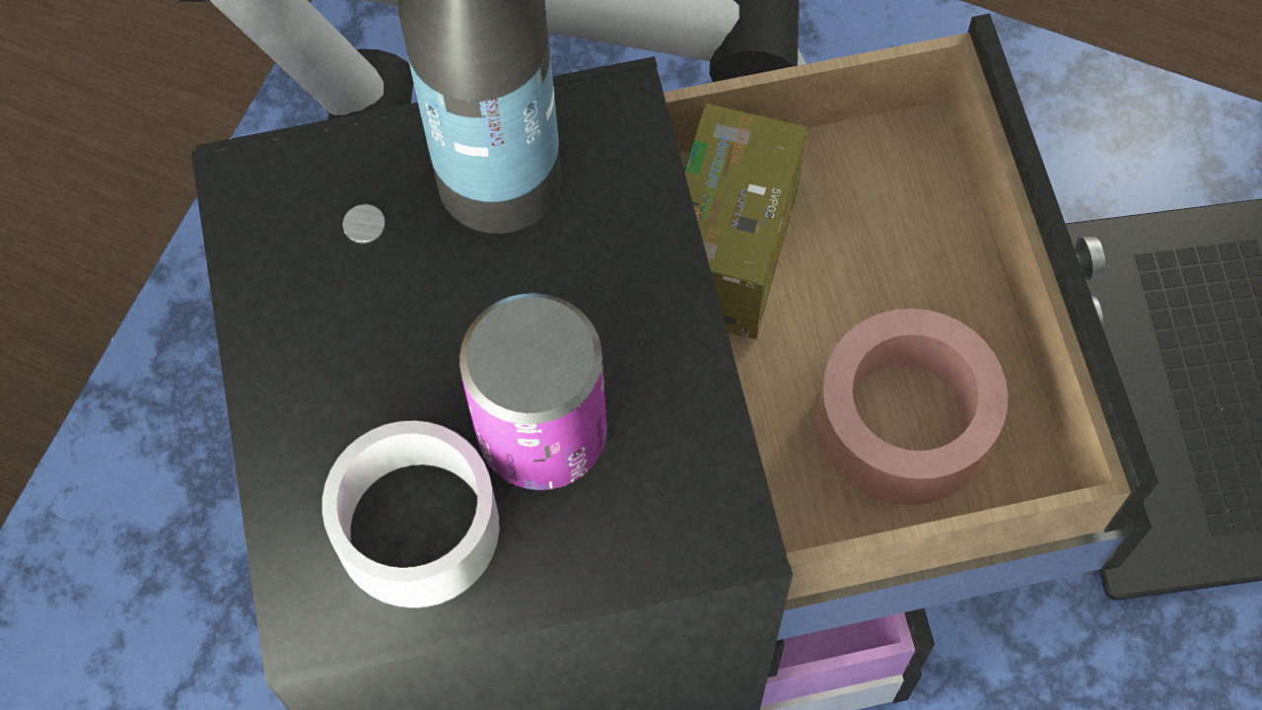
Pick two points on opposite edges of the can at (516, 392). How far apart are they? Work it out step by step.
True span ≈ 7.0 cm
Edges: (467, 396), (603, 387)
Apparent span = √((603 - 467)² + (396 - 387)²) = 136 px
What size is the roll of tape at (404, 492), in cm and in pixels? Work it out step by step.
True span ≈ 10.1 cm
Edges: (387, 424), (432, 604)
Apparent span = √((432 - 387)² + (604 - 424)²) = 186 px
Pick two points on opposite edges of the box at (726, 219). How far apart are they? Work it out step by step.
True span ≈ 5.7 cm
Edges: (695, 211), (785, 234)
Apparent span = √((785 - 695)² + (234 - 211)²) = 93 px
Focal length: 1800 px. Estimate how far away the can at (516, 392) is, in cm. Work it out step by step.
Depth = focal length × true span / apparent span = 1800 × 7.0 / 136 = 92.6 cm
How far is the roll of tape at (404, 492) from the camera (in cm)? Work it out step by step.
Depth = focal length × true span / apparent span = 1800 × 10.1 / 186 = 97.7 cm
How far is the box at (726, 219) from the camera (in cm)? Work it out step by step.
Depth = focal length × true span / apparent span = 1800 × 5.7 / 93 = 110.3 cm
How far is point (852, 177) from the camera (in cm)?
120.5
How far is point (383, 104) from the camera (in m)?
1.44
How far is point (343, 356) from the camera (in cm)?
105.6
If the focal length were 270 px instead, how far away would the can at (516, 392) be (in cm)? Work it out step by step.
Depth = focal length × true span / apparent span = 270 × 7.0 / 136 = 13.9 cm
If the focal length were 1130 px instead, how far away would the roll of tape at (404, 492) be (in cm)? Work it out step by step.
Depth = focal length × true span / apparent span = 1130 × 10.1 / 186 = 61.4 cm
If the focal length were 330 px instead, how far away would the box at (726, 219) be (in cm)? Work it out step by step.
Depth = focal length × true span / apparent span = 330 × 5.7 / 93 = 20.2 cm
